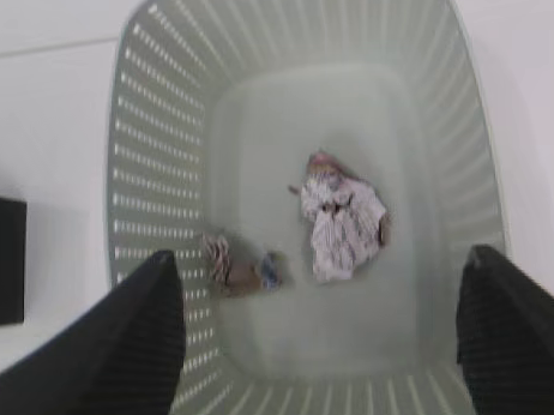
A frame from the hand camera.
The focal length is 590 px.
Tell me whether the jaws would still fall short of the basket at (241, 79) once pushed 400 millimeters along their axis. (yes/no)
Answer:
no
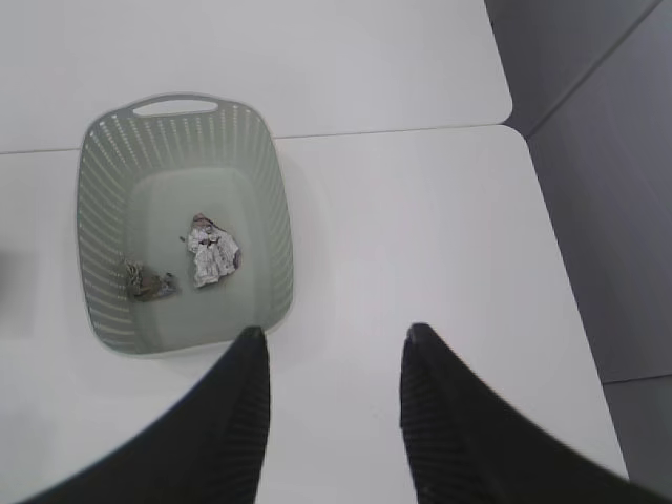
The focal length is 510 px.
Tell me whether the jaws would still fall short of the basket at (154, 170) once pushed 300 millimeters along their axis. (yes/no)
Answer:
yes
